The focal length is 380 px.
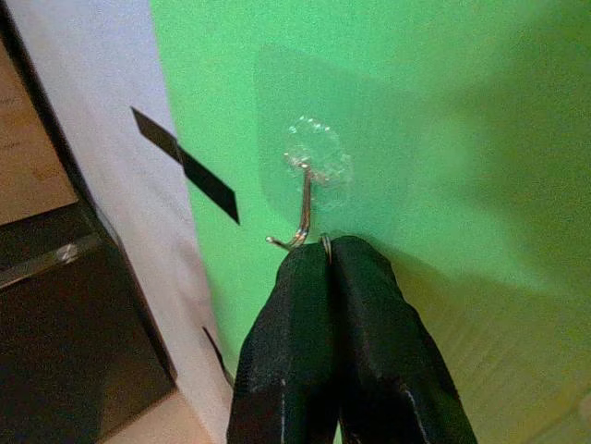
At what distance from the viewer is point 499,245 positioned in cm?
7.1

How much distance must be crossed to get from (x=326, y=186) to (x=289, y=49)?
0.036 m

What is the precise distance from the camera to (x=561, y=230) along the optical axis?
0.061 metres

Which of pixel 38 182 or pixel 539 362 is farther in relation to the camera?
pixel 38 182

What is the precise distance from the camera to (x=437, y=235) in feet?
0.266

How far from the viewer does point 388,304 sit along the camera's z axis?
0.229 ft

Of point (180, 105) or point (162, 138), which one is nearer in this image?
point (180, 105)

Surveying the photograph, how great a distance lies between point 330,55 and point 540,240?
0.057m

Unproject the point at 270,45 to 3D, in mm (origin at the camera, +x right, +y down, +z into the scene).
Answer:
(-6, -46, 97)

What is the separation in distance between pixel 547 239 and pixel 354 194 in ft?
0.145

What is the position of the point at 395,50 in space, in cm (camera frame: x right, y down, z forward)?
(2.0, -3.3, 7.0)

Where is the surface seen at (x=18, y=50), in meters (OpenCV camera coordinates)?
(-0.349, -0.218, 0.471)

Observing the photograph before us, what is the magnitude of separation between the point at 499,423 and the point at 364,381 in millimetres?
58

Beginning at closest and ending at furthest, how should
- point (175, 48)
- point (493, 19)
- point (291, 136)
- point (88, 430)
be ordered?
point (493, 19)
point (291, 136)
point (175, 48)
point (88, 430)

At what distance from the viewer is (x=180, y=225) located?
0.249m

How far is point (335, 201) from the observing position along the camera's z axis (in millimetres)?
102

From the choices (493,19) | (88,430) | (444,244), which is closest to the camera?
(493,19)

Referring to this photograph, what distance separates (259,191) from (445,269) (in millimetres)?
72

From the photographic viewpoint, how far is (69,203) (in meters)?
0.578

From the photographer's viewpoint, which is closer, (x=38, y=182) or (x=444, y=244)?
(x=444, y=244)

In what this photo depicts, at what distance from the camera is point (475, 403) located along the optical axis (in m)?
0.095

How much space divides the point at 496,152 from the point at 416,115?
1.7 centimetres

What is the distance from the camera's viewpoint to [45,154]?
0.523 m
